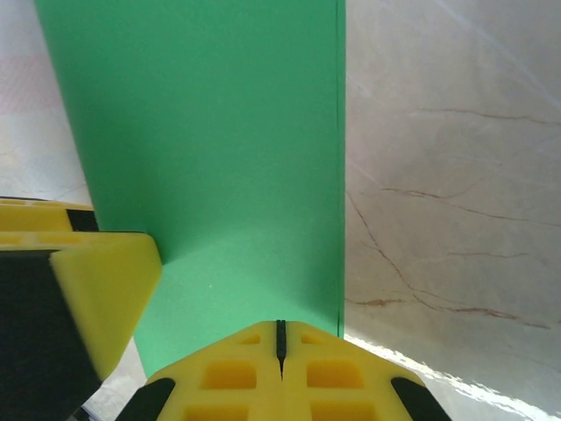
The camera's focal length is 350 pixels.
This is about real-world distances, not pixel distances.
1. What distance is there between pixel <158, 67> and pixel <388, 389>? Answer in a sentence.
The distance separating pixel <158, 67> and pixel <388, 389> is roughly 0.094 m.
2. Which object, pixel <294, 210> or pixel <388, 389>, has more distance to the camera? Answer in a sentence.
For pixel <294, 210> versus pixel <388, 389>, the deeper object is pixel <294, 210>.
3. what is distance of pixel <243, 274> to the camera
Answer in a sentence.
Pixel <243, 274> appears at a camera distance of 0.107 m.
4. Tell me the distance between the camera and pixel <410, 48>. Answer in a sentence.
Pixel <410, 48> lies at roughly 0.061 m from the camera.
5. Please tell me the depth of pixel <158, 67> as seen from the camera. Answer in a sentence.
In camera coordinates, pixel <158, 67> has a depth of 0.094 m.
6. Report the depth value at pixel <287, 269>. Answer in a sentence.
The distance between the lens and pixel <287, 269> is 0.099 m.
